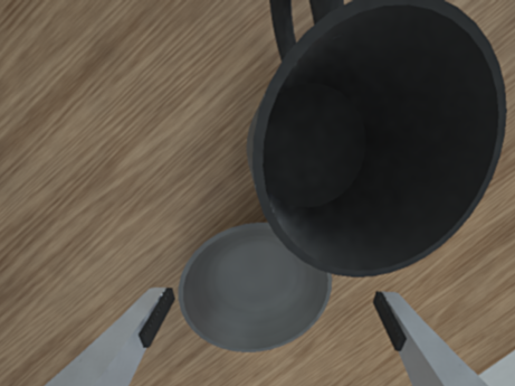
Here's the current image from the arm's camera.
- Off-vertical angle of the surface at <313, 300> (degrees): 37
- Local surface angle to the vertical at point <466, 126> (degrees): 0
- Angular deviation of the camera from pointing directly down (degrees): 13
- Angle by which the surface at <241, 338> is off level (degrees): 55
